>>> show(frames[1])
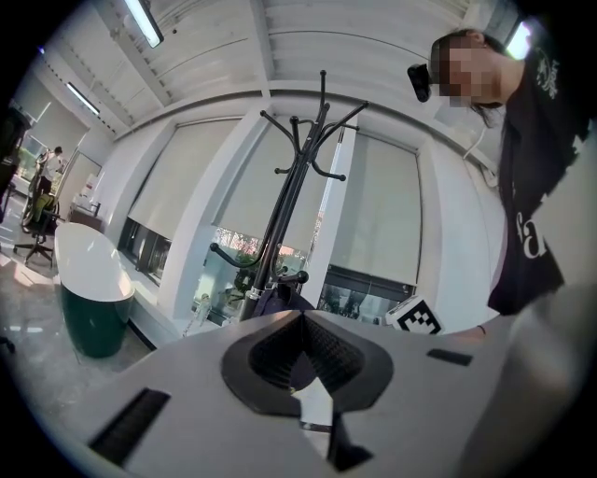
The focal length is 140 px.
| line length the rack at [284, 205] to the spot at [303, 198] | 695 mm |
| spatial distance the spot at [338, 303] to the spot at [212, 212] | 1176 mm |
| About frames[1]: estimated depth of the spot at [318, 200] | 999 mm |
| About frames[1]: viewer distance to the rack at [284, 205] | 350 mm |
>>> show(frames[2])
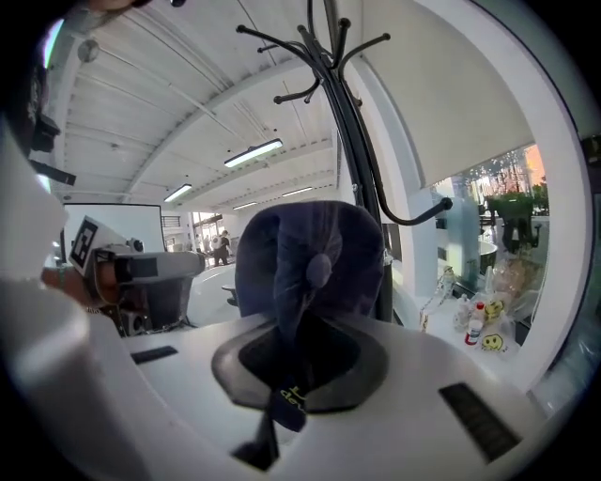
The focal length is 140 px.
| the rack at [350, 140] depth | 219 mm |
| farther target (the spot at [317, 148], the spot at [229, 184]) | the spot at [229, 184] |
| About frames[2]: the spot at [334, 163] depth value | 3550 mm |
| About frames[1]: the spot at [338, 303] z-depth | 966 mm |
